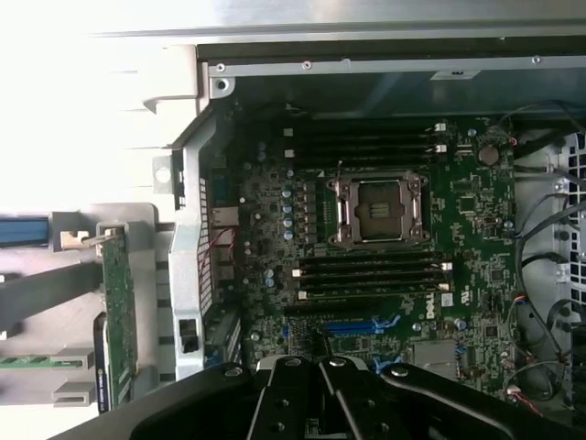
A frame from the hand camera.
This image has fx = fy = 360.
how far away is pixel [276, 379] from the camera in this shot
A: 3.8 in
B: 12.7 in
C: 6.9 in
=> A
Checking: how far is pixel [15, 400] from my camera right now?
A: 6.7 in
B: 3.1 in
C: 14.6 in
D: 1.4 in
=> C
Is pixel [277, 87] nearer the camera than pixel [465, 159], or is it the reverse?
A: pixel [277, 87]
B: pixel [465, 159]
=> A
